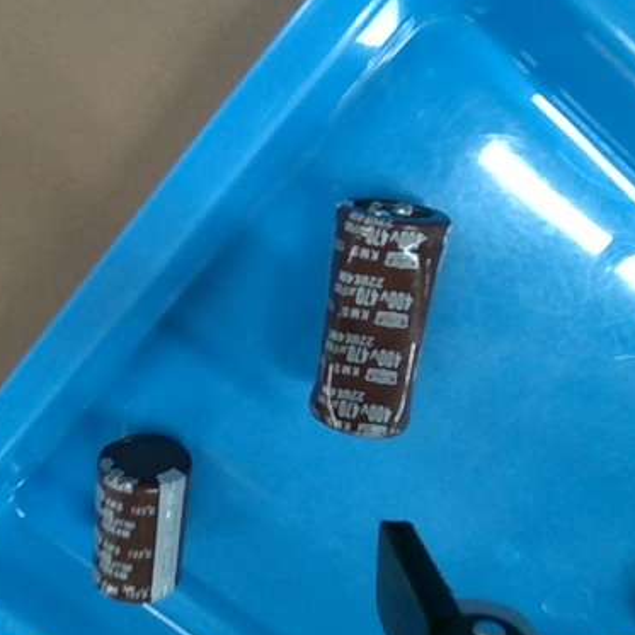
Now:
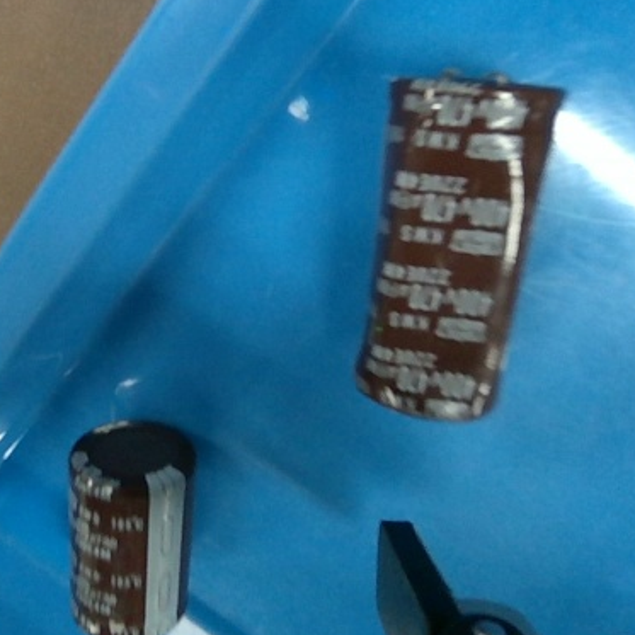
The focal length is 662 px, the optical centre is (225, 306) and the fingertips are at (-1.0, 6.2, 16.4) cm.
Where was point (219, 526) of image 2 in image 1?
[205, 514]
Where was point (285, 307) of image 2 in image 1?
[260, 352]
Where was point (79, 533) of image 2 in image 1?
[105, 518]
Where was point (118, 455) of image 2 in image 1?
[135, 460]
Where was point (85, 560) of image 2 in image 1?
[109, 539]
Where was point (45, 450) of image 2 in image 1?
[72, 456]
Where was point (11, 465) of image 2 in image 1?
[43, 468]
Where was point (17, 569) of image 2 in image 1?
[42, 549]
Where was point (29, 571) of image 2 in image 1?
[52, 550]
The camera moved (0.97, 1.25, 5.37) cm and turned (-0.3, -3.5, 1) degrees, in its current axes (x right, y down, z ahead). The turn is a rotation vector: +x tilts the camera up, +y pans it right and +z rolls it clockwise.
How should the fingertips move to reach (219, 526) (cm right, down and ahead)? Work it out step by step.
Same point in image 1: (205, 514)
Lens distortion: small
Corrected for the turn = (205, 514) rotated by (0.3, 3.5, -1) degrees = (249, 510)
Shift in x = 249 - 219 = 30 px
Pixels from centre = 249 - 225 = 24 px
Depth = (focal length * move right - pixels from centre * move ahead) / shift = (662 * 0.97 - 24 * 5.37) / 30 = (642.14 - 128.88) / 30 = 513.26 / 30 = 17.1 cm
Right of the camera = (x - centre x) * depth / focal length = (219 - 225) * 17.1 / 662 = -0.2 cm
Down from the camera = (y - centre y) * depth / focal length = (526 - 306) * 17.1 / 662 = 5.7 cm
Offset = (right, down, depth) - fingertips = (-0.2, 5.7, 17.1) - (-1.0, 6.2, 16.4) = (0.8, -0.5, 0.7) cm
Between the fingers? maybe
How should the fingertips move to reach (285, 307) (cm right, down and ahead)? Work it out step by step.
Same point in image 1: (260, 352)
Lens distortion: small
Corrected for the turn = (260, 352) rotated by (0.3, 3.5, -1) degrees = (301, 348)
Shift in y = 348 - 307 = 41 px
Pixels from centre = 348 - 306 = 42 px
Depth = (focal length * move down - pixels from centre * move ahead) / shift = (662 * 1.25 - 42 * 5.37) / 41 = (827.5 - 225.54) / 41 = 601.96 / 41 = 14.7 cm
Right of the camera = (x - centre x) * depth / focal length = (285 - 225) * 14.7 / 662 = 1.3 cm
Down from the camera = (y - centre y) * depth / focal length = (307 - 306) * 14.7 / 662 = 0.0 cm
Offset = (right, down, depth) - fingertips = (1.3, 0.0, 14.7) - (-1.0, 6.2, 16.4) = (2.3, -6.2, -1.7) cm
Between the fingers? no
